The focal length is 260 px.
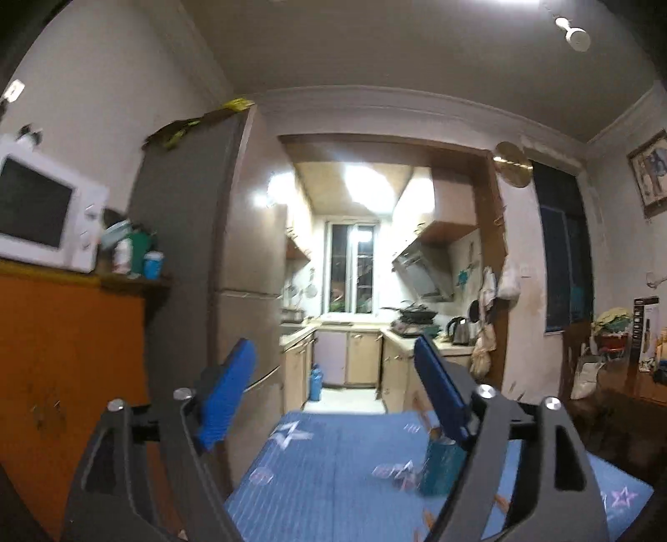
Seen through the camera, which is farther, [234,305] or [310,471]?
[234,305]

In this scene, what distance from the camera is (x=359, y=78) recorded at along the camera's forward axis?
1.356 m

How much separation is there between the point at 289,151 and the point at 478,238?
4.910 ft

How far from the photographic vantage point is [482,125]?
1.432 metres

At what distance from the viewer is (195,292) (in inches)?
28.68

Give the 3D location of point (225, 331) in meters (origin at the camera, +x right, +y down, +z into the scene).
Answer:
(-0.338, 0.172, 0.733)

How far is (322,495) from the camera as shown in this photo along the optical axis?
0.347 m

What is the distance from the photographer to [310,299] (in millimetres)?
3527

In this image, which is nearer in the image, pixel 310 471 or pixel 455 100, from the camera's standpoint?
pixel 310 471

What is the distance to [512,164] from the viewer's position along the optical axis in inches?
53.40

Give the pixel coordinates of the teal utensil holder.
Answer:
(442,463)

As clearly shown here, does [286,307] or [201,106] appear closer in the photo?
[201,106]

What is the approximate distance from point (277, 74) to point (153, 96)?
0.870 m

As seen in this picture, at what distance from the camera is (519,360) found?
48.57 inches

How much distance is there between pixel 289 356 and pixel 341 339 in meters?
1.377

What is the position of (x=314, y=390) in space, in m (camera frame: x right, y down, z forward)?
(-0.220, 1.237, 2.567)

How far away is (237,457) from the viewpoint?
70.6cm

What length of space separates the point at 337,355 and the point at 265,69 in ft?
9.651
